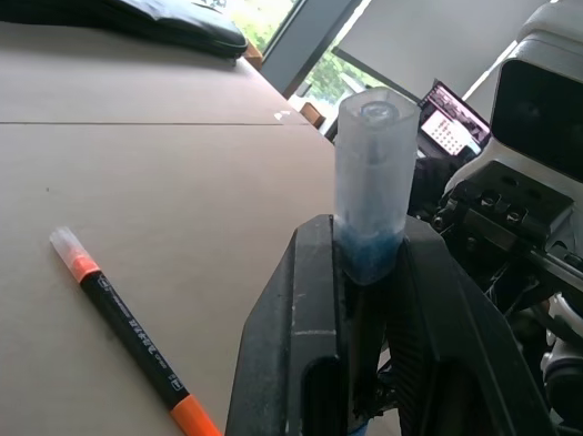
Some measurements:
> Please determine how far apart the orange-tipped black pen at <133, 343> and the spot at <6, 365> are.
A. 5 centimeters B. 9 centimeters
A. 5 centimeters
> In terms of depth, which comes first from the camera: the spot at <419, 256> or the orange-tipped black pen at <133, 343>?
A. the orange-tipped black pen at <133, 343> B. the spot at <419, 256>
B. the spot at <419, 256>
> Checking: how far is the spot at <9, 184> from the spot at <9, 304>?
A. 4 centimeters B. 35 centimeters C. 9 centimeters D. 17 centimeters
C. 9 centimeters
